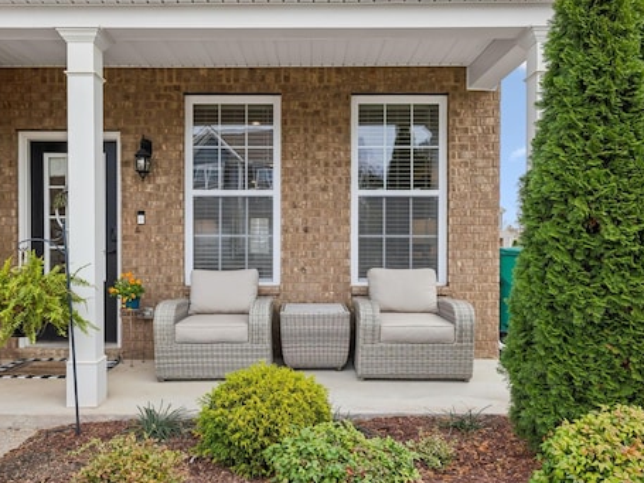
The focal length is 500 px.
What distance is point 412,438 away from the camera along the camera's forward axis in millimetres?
2928

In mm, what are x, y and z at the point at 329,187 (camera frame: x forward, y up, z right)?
(4905, 523, 63)

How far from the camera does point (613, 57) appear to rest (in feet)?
7.83

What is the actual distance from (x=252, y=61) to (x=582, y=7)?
2948 millimetres

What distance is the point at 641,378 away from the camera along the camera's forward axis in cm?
232

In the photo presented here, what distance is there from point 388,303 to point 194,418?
2152 mm

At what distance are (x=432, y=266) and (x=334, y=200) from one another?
1.18 meters

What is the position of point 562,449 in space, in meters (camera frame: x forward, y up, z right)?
(1.93, -0.79, 0.91)

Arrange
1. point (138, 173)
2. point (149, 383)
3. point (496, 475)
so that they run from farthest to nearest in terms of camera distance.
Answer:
1. point (138, 173)
2. point (149, 383)
3. point (496, 475)

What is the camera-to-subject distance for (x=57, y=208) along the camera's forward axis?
15.8 feet

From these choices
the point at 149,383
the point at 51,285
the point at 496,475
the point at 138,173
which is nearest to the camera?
the point at 496,475

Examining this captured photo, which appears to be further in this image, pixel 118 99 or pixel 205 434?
pixel 118 99

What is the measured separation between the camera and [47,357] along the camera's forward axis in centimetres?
473

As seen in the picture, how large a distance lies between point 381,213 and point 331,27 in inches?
76.8

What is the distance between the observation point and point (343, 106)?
16.1 ft

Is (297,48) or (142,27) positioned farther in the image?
(297,48)

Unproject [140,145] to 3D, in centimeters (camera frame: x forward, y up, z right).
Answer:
(471, 92, -174)

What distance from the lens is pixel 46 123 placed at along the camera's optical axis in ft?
15.6

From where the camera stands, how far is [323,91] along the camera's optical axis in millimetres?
4905

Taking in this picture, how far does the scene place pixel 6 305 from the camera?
9.79 ft

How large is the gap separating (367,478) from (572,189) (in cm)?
161

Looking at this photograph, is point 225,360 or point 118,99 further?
point 118,99

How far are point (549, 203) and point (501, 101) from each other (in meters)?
2.80
